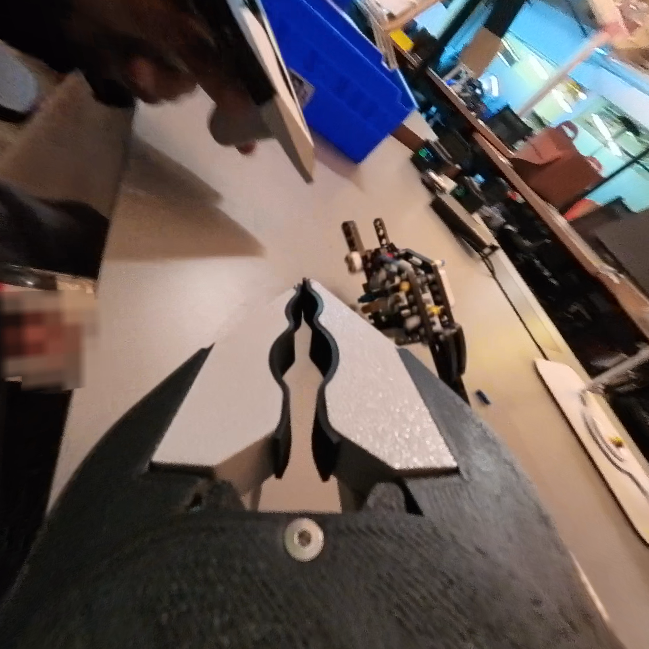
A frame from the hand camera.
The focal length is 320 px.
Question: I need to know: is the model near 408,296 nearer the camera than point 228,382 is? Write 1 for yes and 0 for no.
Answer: 0

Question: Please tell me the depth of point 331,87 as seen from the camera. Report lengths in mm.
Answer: 407 mm

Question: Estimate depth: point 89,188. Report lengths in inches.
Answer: 23.7 in

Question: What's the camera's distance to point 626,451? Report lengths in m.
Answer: 0.487 m

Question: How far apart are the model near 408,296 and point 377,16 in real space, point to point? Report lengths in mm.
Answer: 1193 mm

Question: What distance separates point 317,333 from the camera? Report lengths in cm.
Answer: 10.5 cm

